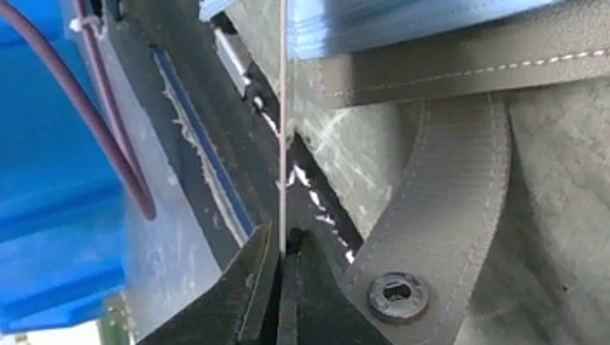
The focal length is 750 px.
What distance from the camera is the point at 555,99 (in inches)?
4.85

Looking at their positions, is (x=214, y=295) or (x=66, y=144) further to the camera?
(x=66, y=144)

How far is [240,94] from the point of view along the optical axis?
0.870 ft

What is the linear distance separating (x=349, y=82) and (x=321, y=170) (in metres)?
0.05

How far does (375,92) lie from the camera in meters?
0.17

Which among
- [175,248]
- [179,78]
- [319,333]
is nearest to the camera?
[319,333]

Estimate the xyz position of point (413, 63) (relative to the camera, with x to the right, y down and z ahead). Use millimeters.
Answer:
(21, -22, 148)

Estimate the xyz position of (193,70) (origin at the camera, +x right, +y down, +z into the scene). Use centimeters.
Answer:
(-4.6, -4.3, 31.4)

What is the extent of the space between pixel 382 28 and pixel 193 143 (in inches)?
7.46

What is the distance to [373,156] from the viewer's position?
18.9cm

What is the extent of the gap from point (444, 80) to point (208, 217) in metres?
0.21

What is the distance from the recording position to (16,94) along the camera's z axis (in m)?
0.54

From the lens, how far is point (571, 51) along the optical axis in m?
0.11

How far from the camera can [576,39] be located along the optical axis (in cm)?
10.6

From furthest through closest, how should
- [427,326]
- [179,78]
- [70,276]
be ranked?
[70,276] → [179,78] → [427,326]

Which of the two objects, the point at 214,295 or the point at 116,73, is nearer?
the point at 214,295

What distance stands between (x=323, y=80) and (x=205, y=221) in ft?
0.55

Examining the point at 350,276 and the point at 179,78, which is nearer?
the point at 350,276

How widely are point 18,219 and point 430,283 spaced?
0.44 m

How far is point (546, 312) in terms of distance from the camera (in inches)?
5.56

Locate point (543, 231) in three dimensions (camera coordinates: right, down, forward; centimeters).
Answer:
(4.3, 1.1, 13.6)

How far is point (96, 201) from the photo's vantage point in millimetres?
535

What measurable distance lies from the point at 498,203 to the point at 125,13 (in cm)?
28.9
